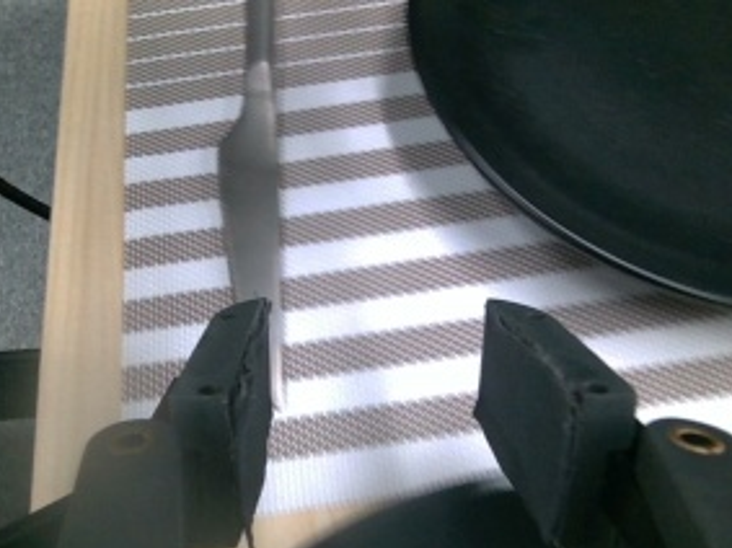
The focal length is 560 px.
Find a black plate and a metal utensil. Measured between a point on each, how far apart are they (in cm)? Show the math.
Black plate: at (666, 122), depth ≈ 18.8 cm
Metal utensil: at (249, 143), depth ≈ 20.0 cm
Offset across the image ≈ 14.2 cm
Depth offset = 20.0 - 18.8 = 1.2 cm
Straight-line distance = √(offset across the image² + depth offset²) = √(14.2² + 1.2²) = 14.3 cm
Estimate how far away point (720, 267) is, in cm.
15.7
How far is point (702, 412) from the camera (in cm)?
16.0
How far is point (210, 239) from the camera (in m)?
0.189
